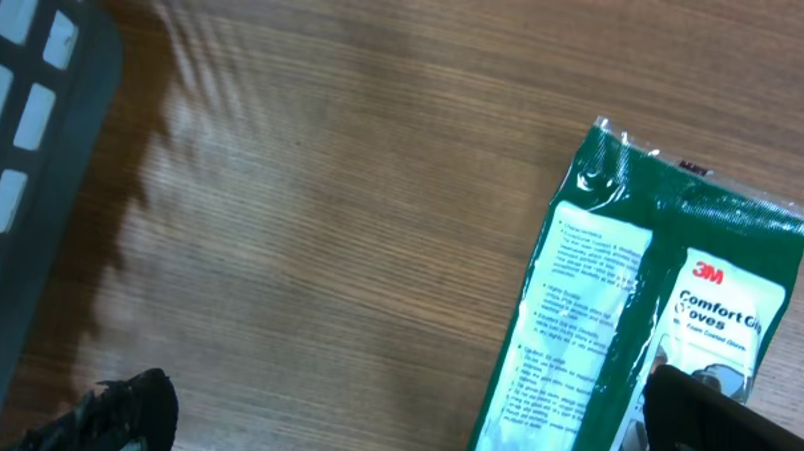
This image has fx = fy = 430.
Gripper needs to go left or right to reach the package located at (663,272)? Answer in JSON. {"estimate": "right"}
